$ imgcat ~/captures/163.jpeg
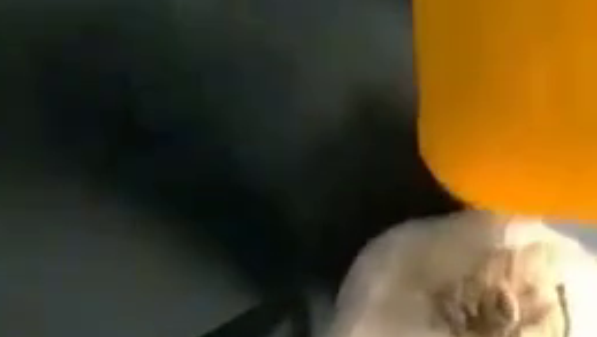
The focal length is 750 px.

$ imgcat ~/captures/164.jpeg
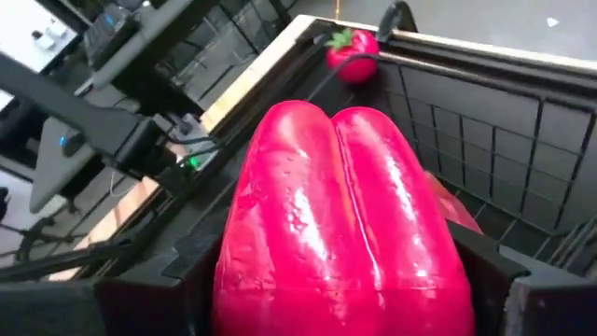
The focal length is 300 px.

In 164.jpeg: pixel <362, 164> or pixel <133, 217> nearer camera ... pixel <362, 164>
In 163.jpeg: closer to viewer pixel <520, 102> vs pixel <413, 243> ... pixel <520, 102>
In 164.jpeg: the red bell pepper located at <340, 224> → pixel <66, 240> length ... 3.25 metres
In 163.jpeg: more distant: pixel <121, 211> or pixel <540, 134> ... pixel <121, 211>
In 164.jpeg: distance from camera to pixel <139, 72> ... 0.70 metres
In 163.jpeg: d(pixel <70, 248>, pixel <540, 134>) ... 0.07 metres
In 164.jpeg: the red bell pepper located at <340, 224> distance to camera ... 0.07 metres
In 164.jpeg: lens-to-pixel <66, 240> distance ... 2.55 metres
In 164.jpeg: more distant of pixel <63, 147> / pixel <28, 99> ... pixel <63, 147>
